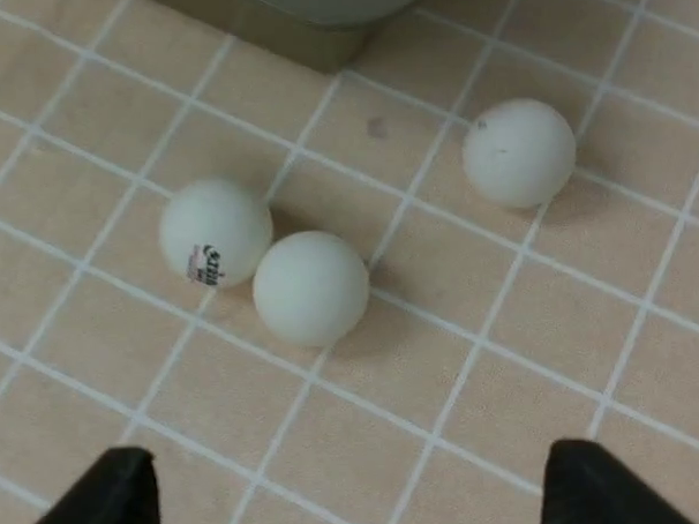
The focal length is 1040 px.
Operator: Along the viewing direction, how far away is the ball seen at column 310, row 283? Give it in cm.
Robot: About 34.5 cm
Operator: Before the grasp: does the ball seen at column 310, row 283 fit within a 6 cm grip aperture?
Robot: Yes
